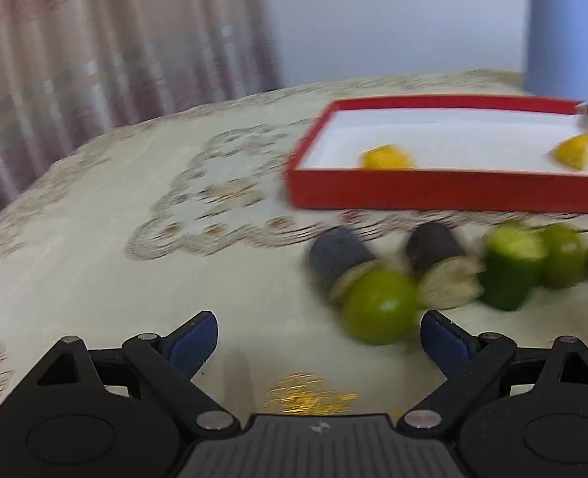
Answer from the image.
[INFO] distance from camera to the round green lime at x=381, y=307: 14.2cm
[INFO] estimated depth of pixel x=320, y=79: 124.8cm
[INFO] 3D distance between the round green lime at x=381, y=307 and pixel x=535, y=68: 51.7cm
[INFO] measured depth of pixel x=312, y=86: 60.4cm
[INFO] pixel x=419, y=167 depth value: 28.4cm
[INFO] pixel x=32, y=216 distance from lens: 39.0cm
